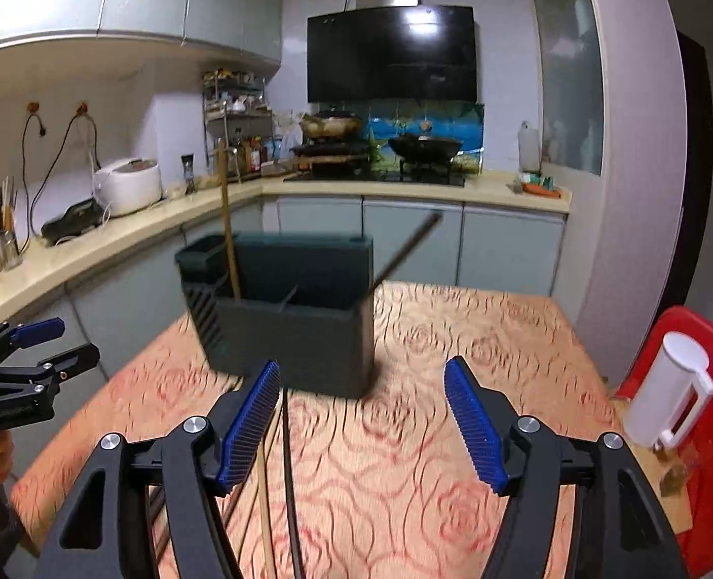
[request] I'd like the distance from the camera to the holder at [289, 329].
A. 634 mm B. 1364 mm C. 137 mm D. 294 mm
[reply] D
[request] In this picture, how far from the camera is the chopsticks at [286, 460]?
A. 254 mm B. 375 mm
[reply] A
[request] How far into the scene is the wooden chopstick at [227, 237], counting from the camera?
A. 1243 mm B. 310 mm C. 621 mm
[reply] B
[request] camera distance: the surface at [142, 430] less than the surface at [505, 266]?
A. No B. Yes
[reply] B
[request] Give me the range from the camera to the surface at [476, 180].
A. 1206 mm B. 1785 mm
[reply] A
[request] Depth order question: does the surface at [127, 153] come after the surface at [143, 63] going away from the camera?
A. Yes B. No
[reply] A
